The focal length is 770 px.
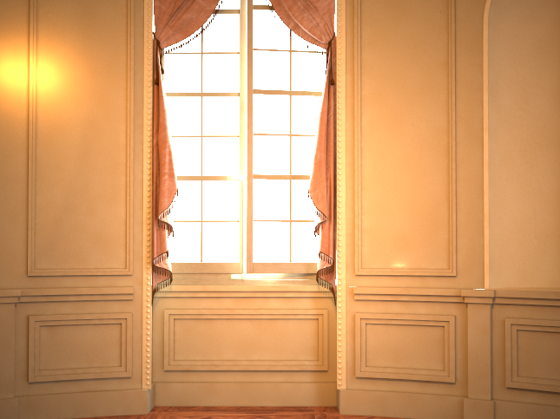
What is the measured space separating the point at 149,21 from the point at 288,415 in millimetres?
2934

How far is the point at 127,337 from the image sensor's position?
533 cm

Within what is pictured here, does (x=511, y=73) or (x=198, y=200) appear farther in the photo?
(x=198, y=200)

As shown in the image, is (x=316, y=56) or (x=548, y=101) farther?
(x=316, y=56)

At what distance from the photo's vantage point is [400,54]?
5352mm

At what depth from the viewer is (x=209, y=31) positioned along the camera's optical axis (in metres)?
5.77

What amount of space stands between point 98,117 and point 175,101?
0.63m

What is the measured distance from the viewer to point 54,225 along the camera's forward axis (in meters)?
5.25

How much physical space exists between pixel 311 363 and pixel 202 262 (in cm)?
109

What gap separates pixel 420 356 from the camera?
5201 mm

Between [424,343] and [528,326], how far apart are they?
2.30 feet

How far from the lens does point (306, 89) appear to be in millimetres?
5702

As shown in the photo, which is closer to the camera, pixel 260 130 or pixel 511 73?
pixel 511 73

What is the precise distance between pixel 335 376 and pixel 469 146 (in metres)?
1.92

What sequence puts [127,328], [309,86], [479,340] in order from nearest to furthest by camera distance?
[479,340] < [127,328] < [309,86]

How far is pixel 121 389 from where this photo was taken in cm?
534

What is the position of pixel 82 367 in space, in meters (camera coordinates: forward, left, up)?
(5.27, 1.35, -1.08)

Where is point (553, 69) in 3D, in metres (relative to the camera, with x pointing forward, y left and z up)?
(5.28, -1.87, 0.96)

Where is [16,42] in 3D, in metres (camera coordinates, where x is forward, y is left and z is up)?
(5.21, 1.77, 1.12)

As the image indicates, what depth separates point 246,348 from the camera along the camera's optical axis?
222 inches

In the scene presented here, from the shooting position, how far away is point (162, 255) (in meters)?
5.37

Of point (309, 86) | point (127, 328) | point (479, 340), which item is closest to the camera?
point (479, 340)

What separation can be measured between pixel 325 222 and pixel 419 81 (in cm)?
117
